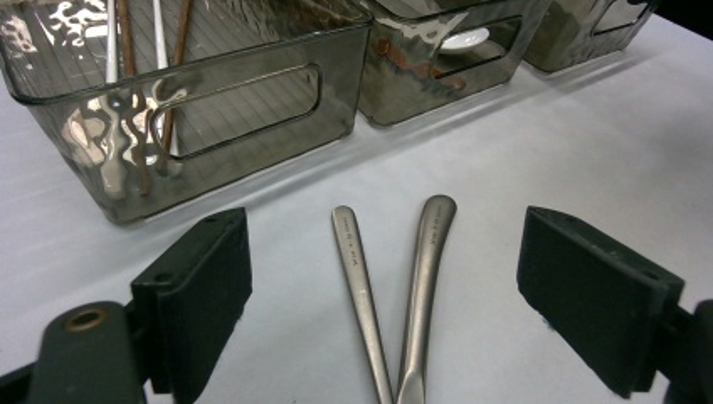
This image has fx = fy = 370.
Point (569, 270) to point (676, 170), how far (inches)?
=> 10.6 in
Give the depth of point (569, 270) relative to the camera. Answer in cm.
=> 7.9 cm
